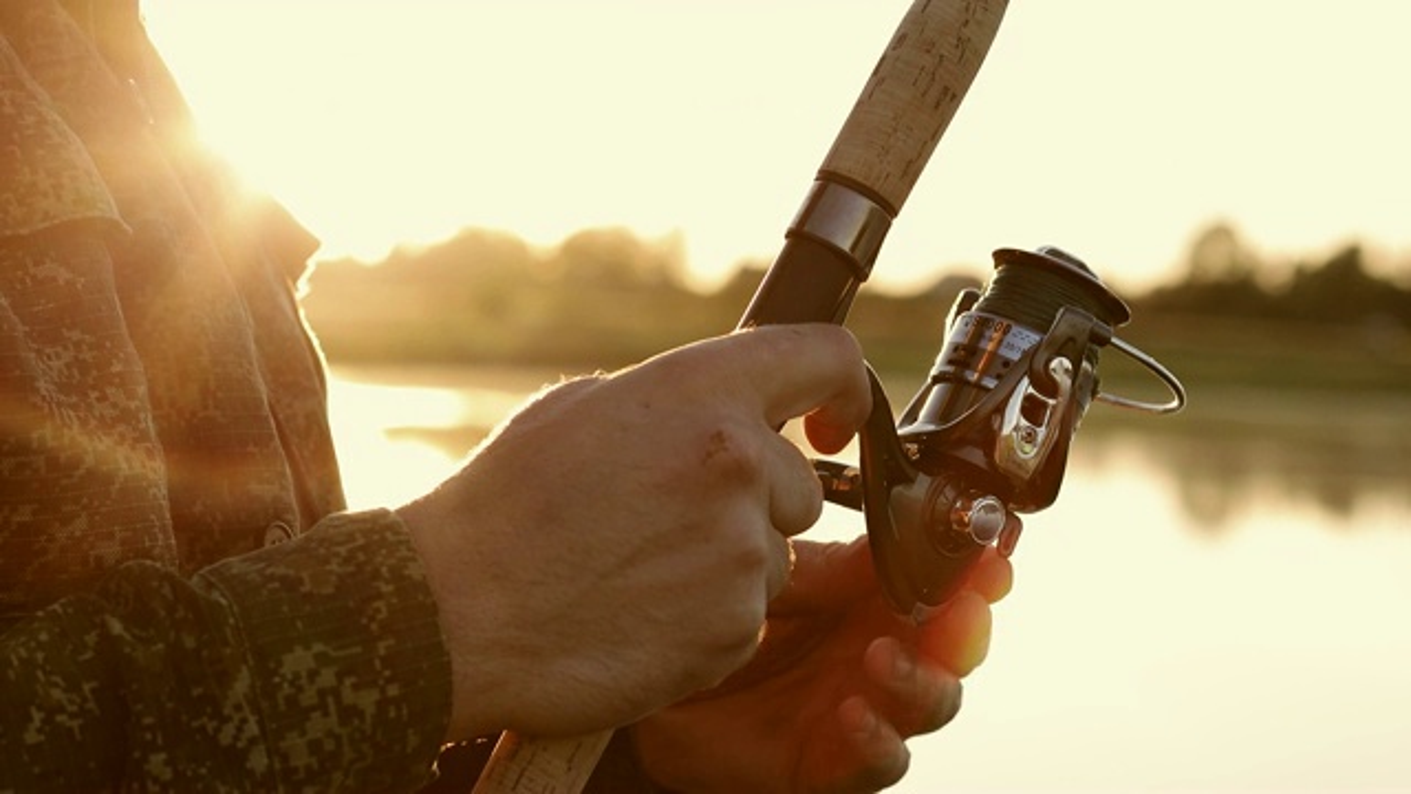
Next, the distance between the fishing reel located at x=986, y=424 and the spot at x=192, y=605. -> It's about 245 mm.
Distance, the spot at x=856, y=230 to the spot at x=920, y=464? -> Estimated: 79 mm.
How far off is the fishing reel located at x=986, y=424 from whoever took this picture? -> Estimated at 742 mm.
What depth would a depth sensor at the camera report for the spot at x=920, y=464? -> Estimated at 738 mm.
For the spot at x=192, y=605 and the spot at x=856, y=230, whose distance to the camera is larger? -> Looks like the spot at x=856, y=230.
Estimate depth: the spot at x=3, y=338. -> 601 mm or so.
